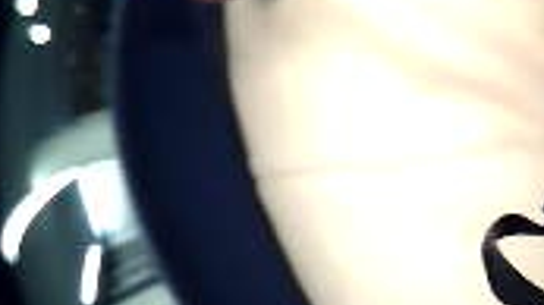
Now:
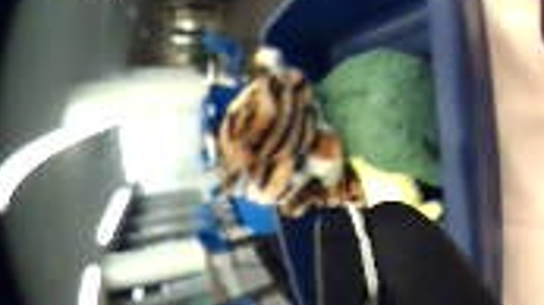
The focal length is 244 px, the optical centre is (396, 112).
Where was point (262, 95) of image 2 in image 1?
moved
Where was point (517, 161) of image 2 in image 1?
[250, 107]
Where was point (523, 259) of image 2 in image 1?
[289, 219]
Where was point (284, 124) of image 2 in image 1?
moved
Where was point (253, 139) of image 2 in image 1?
moved
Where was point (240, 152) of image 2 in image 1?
moved
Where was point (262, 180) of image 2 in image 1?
moved
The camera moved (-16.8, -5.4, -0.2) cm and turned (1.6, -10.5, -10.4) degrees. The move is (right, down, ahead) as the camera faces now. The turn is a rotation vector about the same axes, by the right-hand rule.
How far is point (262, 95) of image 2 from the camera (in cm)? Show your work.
Same point in image 1: it moved, so can't triangulate
Estimated depth: about 14.6 cm
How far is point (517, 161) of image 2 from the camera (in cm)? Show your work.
Same point in image 1: (250, 107)
Lens distortion: too large to triangulate
Estimated depth: about 17.8 cm
